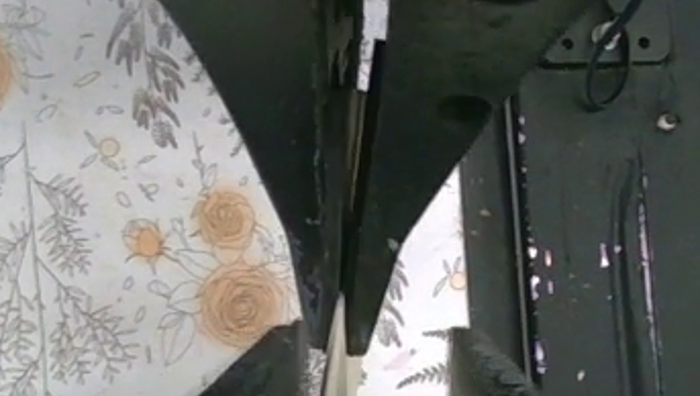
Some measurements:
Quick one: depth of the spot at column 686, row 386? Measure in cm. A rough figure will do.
42 cm.

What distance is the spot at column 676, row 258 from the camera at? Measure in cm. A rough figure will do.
43 cm.

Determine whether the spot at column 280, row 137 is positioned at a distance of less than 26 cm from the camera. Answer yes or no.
Yes.

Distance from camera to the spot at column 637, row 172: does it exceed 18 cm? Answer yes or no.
Yes.

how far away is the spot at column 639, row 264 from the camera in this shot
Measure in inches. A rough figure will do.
17 in.

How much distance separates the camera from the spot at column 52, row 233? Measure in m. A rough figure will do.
0.41 m.

